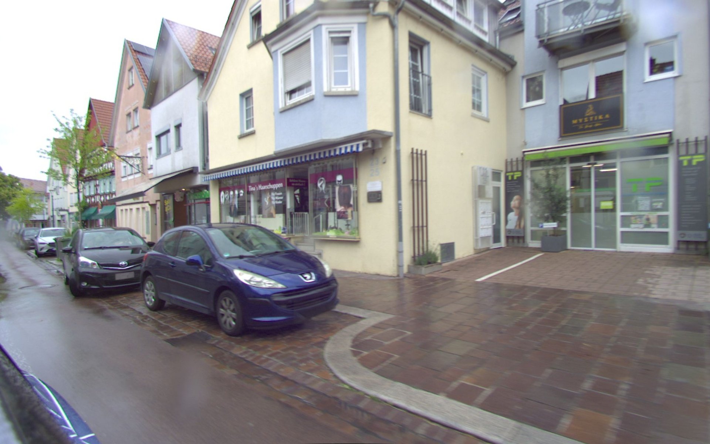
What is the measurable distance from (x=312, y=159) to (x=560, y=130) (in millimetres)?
7890

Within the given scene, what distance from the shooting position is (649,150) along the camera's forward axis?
10127 mm

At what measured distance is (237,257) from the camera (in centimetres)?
518

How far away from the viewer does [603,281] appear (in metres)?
7.04

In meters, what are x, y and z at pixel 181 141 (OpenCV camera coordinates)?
(-8.23, -3.74, 18.03)

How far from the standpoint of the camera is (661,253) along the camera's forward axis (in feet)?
32.3

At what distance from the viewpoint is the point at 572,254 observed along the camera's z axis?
10.2m

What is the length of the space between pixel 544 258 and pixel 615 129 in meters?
4.29

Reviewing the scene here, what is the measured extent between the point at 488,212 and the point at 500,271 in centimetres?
316

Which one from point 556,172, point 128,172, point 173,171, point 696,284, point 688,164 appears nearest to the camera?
point 696,284

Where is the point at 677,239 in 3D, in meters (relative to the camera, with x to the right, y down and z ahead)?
(8.67, 0.49, 9.75)

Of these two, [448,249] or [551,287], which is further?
[448,249]

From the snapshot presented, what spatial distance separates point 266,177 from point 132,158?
55.0 feet

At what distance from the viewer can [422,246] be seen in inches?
352

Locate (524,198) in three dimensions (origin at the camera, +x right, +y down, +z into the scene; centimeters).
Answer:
(580, -70, 1224)

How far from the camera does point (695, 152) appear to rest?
365 inches

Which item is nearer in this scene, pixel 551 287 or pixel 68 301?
pixel 551 287

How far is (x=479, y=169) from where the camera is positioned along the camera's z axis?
36.7 ft

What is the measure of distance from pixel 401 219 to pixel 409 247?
739mm

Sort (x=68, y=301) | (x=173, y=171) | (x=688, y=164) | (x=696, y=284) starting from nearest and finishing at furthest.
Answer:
(x=696, y=284)
(x=68, y=301)
(x=688, y=164)
(x=173, y=171)

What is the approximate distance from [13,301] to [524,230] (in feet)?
45.2

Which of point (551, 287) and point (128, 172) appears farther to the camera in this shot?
point (128, 172)

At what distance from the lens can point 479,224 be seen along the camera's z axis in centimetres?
1112
